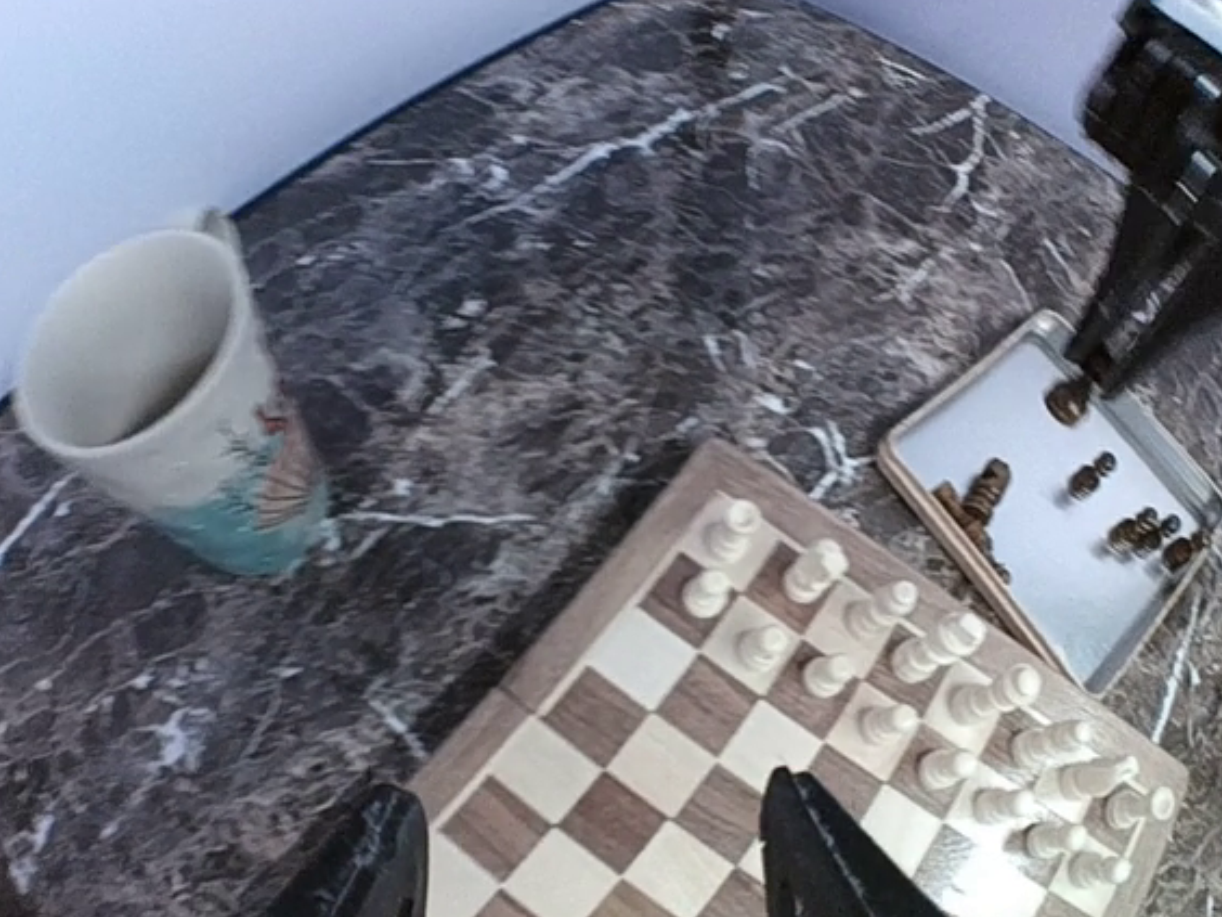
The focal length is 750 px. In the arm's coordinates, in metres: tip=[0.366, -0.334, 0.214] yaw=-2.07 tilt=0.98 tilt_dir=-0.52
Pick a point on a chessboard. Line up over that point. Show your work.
Chessboard: at (748, 636)
Spot straight below the gripper: (582, 831)
Offset right in the picture ≈ 0.065 m
Offset up in the picture ≈ 0.072 m
Picture right, in the arm's axes = (cos(yaw), sin(yaw)) = (cos(-2.07), sin(-2.07)) = (-0.479, -0.878)
Picture up, in the arm's axes = (-sin(yaw), cos(yaw)) = (0.878, -0.479)
Move = offset right × picture right + offset up × picture up = 0.065 × (-0.479, -0.878) + 0.072 × (0.878, -0.479) = (0.032, -0.092) m
Target = tip + move = (0.366, -0.334) + (0.032, -0.092) = (0.398, -0.426) m
Distance to move = √(0.032² + (-0.092)²) = 0.097 m
Lined up already (within 0.02 m)? 0.097 ≥ 0.02, so no
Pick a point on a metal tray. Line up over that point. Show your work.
Metal tray: at (1084, 603)
Spot straight below the gripper: (582, 831)
Offset right in the picture ≈ 0.250 m
Offset up in the picture ≈ 0.078 m
Picture right, in the arm's axes = (cos(yaw), sin(yaw)) = (cos(-2.07), sin(-2.07)) = (-0.479, -0.878)
Picture up, in the arm's axes = (-sin(yaw), cos(yaw)) = (0.878, -0.479)
Move = offset right × picture right + offset up × picture up = 0.250 × (-0.479, -0.878) + 0.078 × (0.878, -0.479) = (-0.051, -0.257) m
Target = tip + move = (0.366, -0.334) + (-0.051, -0.257) = (0.315, -0.591) m
Distance to move = √((-0.051)² + (-0.257)²) = 0.262 m
Lined up already (within 0.02 m)? 0.262 ≥ 0.02, so no
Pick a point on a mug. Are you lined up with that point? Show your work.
Mug: at (150, 386)
Spot straight below the gripper: (582, 831)
Offset right in the picture ≈ -0.178 m
Offset up in the picture ≈ 0.157 m
Picture right, in the arm's axes = (cos(yaw), sin(yaw)) = (cos(-2.07), sin(-2.07)) = (-0.479, -0.878)
Picture up, in the arm's axes = (-sin(yaw), cos(yaw)) = (0.878, -0.479)
Move = offset right × picture right + offset up × picture up = -0.178 × (-0.479, -0.878) + 0.157 × (0.878, -0.479) = (0.223, 0.081) m
Target = tip + move = (0.366, -0.334) + (0.223, 0.081) = (0.589, -0.253) m
Distance to move = √(0.223² + 0.081²) = 0.237 m
Lined up (within 0.02 m)? 0.237 ≥ 0.02, so no
